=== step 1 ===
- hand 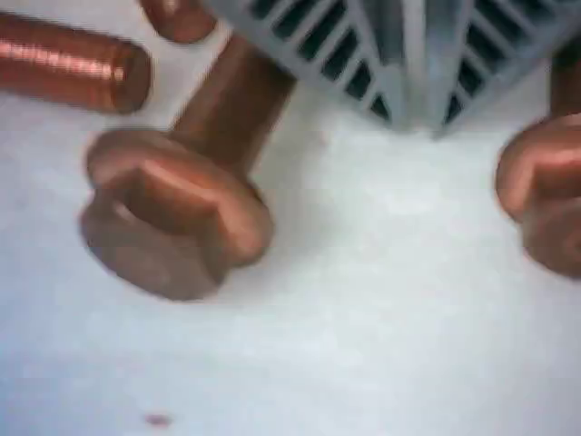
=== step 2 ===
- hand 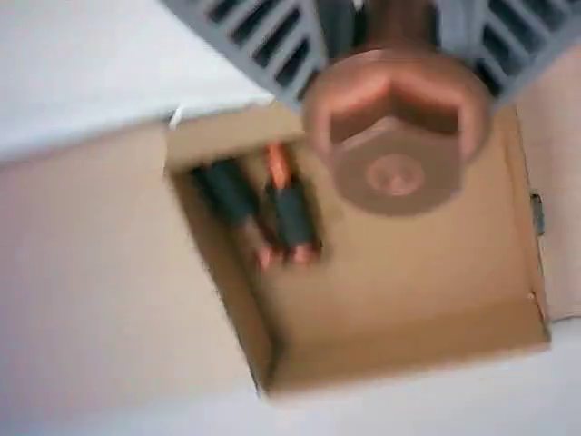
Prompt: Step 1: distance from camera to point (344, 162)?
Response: Looks like 111 mm.

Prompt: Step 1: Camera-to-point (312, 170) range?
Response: The depth is 111 mm.

